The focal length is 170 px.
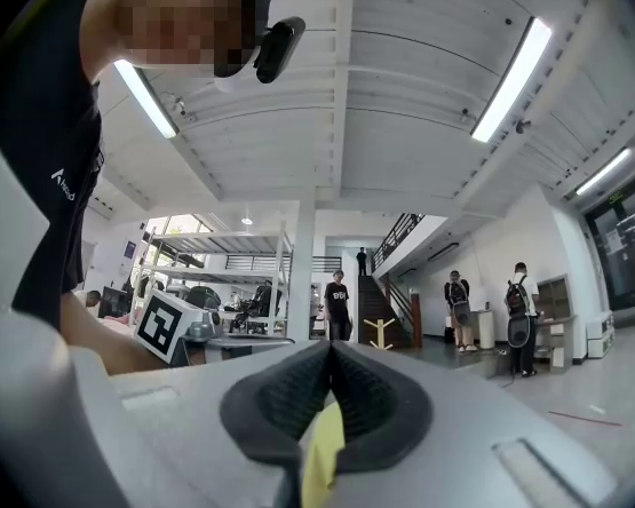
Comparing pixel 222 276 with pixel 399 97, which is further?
pixel 222 276

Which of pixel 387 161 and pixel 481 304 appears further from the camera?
pixel 481 304

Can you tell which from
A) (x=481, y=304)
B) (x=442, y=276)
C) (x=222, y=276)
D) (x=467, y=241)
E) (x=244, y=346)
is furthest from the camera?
(x=442, y=276)

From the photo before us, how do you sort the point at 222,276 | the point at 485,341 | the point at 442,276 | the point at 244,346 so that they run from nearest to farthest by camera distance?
the point at 244,346 → the point at 222,276 → the point at 485,341 → the point at 442,276

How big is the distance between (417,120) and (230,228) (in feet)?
23.641

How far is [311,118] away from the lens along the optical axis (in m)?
1.641

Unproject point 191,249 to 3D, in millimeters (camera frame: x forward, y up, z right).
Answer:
(2494, 64, -2030)

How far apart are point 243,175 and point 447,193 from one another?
11.224 feet

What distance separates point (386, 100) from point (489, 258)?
384.7cm

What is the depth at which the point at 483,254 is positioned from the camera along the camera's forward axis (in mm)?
2983

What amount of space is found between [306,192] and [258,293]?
1.746 metres

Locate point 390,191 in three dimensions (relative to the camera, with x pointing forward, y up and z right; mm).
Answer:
(2607, 1037, 1196)

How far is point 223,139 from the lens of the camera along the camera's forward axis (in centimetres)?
188.6

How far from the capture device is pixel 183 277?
2287mm

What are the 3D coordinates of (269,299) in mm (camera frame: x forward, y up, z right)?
(1624, -434, -466)

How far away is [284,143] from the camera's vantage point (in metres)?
1.975

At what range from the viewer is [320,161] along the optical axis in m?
2.210

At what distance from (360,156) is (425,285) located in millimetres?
5089

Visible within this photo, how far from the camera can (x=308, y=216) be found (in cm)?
249.6

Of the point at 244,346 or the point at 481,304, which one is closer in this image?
the point at 244,346

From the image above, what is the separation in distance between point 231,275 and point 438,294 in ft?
17.730

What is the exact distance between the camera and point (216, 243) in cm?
218.6

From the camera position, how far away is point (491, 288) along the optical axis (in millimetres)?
2685
